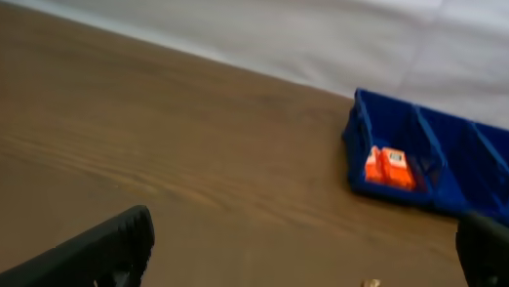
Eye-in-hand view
Does the end effector need a leftward or rightward shift to align with the blue three-compartment plastic tray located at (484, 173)?
My answer: right.
How far does the arm still need to advance before the fingertips are even with the blue three-compartment plastic tray?
About 30.1 cm along the axis.
